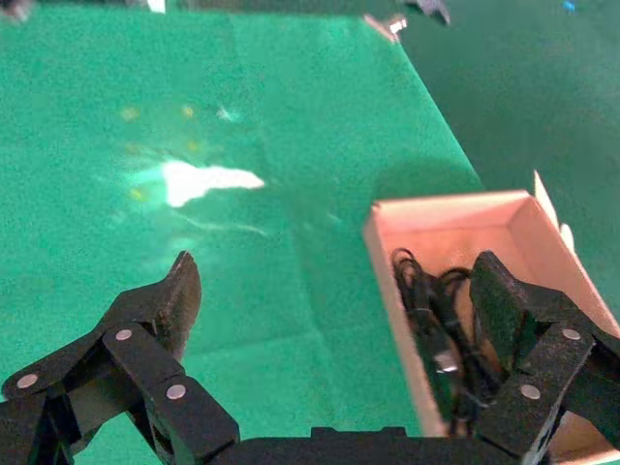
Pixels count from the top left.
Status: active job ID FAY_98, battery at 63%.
Between the box near (464,217) and the surface at (387,103), what's the distance?
Best guess: 8.8 in.
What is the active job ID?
The active job ID is FAY_98.
Is the surface at (86,190) at a shallower depth than the surface at (387,103)?
Yes
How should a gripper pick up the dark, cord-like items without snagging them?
Grip gently and lift slowly straight up.
Is the surface at (491,313) further away from the camera than the box near (464,217)?
No
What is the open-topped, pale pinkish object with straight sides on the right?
It is an open box.
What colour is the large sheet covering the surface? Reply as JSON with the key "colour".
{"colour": "green"}
